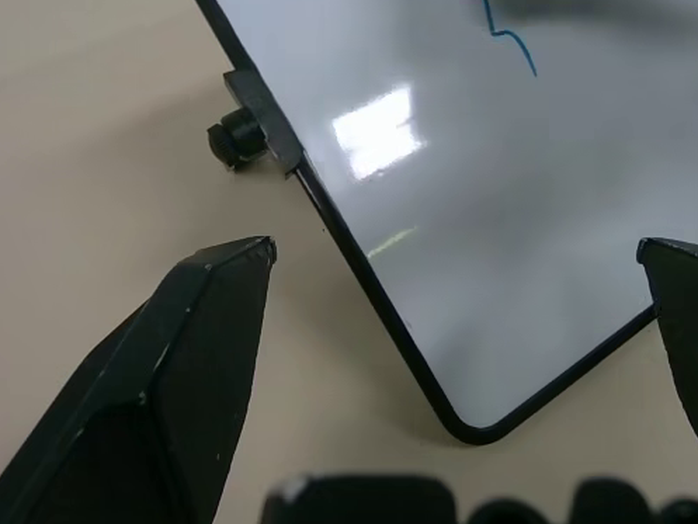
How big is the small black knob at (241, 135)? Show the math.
Real size ~ 1.4 cm
Endpoints: (215, 154), (258, 125)
Size in pixels = sqrt((258 - 215)**2 + (154 - 125)**2) = 52 px
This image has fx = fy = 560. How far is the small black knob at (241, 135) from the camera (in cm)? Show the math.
Depth = focal length * real size / size in pixels = 560 * 1.4 / 52 = 15.1 cm
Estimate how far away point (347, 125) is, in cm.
16.5
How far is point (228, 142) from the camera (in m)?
0.152
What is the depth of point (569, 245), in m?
0.177
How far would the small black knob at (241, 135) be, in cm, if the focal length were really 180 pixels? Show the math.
Depth = focal length * real size / size in pixels = 180 * 1.4 / 52 = 4.8 cm
